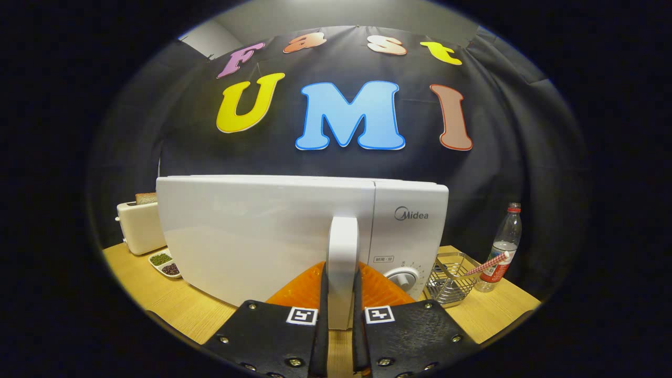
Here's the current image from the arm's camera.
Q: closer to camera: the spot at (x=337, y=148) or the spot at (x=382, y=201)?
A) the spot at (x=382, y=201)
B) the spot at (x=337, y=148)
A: A)
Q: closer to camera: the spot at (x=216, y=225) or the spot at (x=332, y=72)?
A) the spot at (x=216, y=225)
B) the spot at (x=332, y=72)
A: A)
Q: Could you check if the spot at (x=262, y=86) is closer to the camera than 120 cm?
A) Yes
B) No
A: A)
